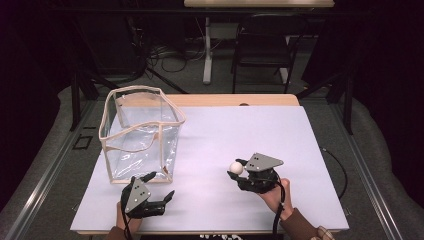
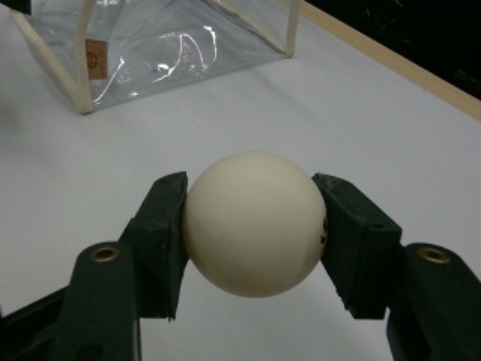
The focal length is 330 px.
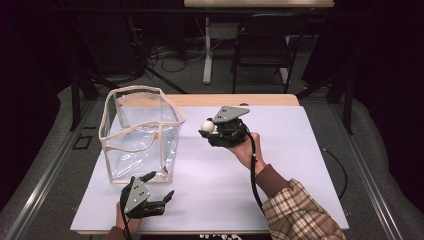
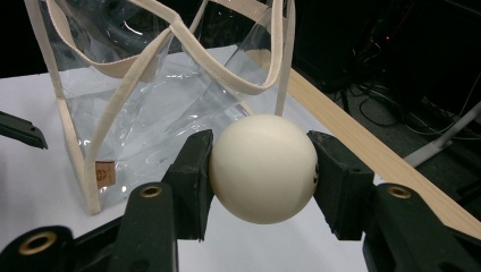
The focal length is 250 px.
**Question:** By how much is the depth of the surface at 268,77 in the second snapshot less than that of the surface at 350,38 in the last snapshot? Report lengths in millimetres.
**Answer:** 1062

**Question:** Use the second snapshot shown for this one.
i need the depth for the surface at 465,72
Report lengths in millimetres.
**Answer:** 1697

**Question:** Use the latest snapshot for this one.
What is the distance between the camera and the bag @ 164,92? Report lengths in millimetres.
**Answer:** 408

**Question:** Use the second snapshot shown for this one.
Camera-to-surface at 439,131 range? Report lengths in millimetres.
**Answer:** 335

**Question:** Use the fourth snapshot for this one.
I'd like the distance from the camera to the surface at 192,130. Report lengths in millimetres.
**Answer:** 358

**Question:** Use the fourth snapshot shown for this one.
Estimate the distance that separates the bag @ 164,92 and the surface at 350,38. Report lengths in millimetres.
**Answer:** 1353

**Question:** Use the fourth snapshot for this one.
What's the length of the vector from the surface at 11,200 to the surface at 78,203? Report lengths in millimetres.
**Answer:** 63

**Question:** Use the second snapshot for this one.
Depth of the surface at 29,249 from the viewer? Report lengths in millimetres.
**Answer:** 186

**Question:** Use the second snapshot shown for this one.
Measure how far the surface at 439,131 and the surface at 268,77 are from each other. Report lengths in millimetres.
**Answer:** 181

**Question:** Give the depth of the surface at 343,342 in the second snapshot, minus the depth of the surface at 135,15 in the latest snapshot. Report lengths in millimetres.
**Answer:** -151

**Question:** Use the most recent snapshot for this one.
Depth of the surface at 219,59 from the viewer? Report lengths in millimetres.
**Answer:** 507

